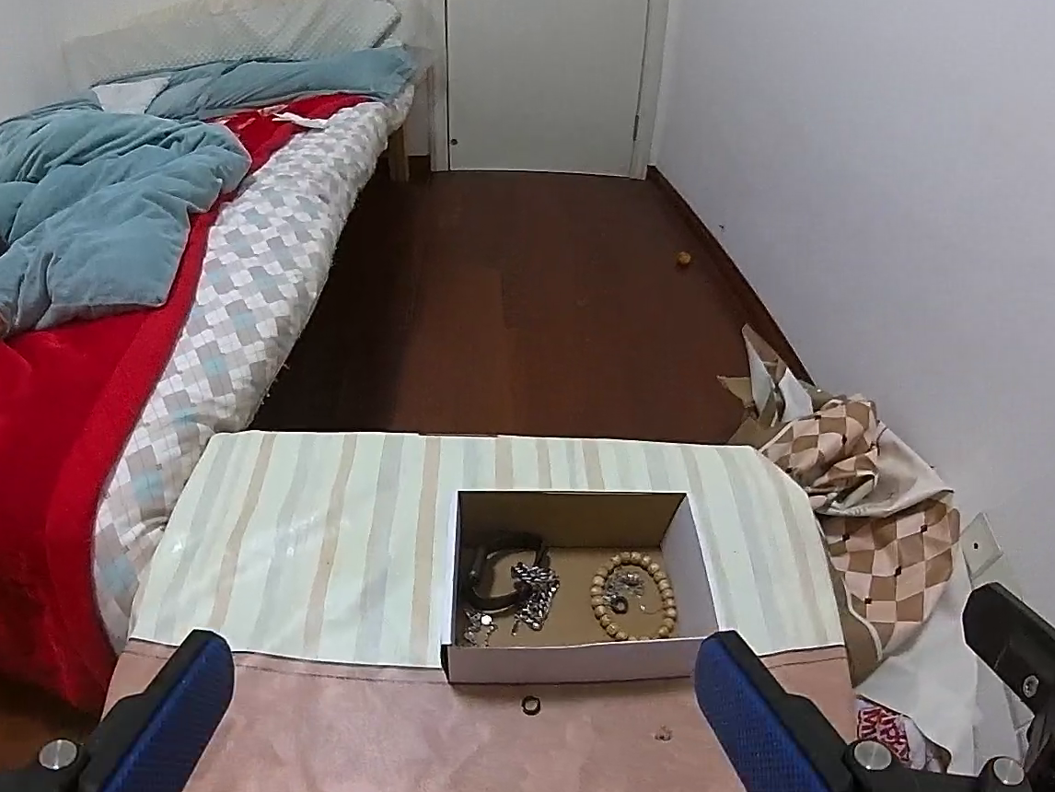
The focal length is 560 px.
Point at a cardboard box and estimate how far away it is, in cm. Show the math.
Location: (582, 528)
Edge pixels: (449, 587), (711, 587)
Size in the image = 711 - 449 = 262 px
True size ~ 18.8 cm
Depth = focal length * true size / size in the image = 560 * 18.8 / 262 = 40.2 cm
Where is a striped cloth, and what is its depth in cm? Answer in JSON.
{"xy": [300, 544], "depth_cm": 44.8}
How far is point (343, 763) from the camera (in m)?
0.334
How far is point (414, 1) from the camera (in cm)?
149.7
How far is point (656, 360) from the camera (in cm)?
131.7
